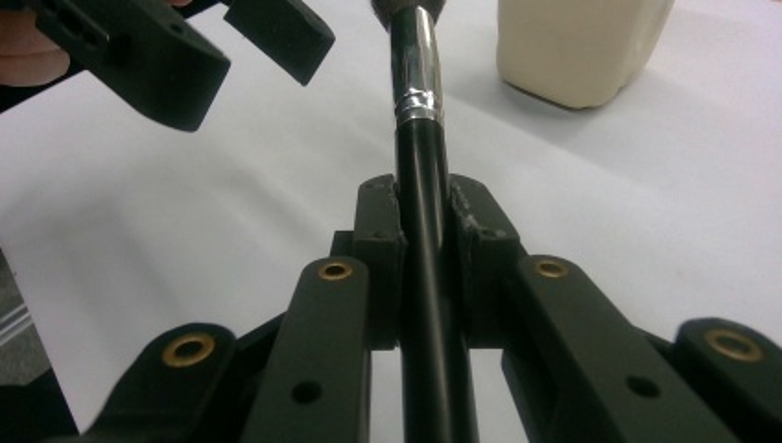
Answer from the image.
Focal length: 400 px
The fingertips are 8.5 centimeters off the table.
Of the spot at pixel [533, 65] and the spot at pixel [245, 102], the spot at pixel [245, 102] is lower.
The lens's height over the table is 17.9 centimeters.
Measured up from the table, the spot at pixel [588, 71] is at 3.4 centimeters.
